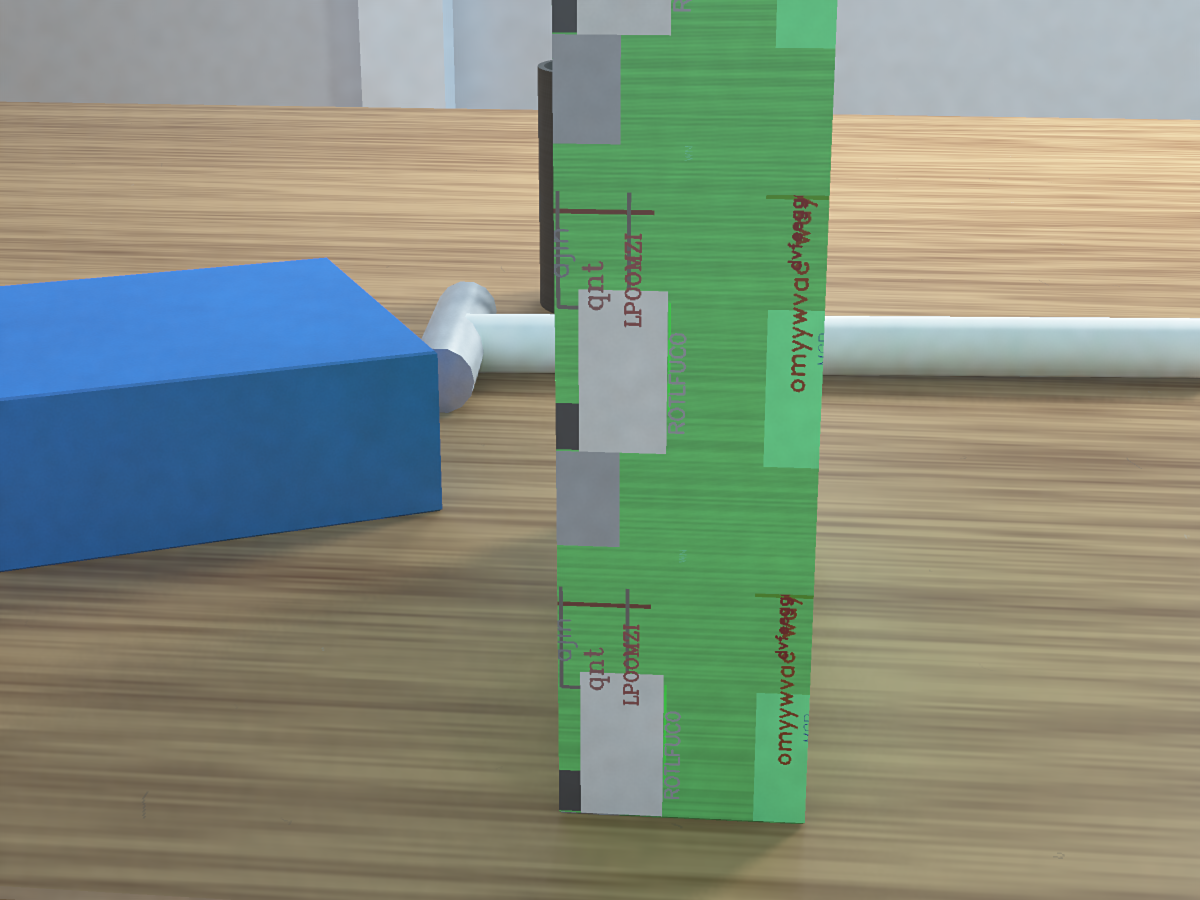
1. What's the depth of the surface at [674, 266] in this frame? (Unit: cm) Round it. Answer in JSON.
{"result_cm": 40}
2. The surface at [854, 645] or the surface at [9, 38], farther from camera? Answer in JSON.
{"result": "surface at [9, 38]"}
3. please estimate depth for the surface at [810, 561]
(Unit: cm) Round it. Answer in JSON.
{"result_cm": 41}
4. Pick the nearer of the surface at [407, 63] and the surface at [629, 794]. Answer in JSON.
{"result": "surface at [629, 794]"}
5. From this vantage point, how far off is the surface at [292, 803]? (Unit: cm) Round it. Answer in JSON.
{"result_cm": 45}
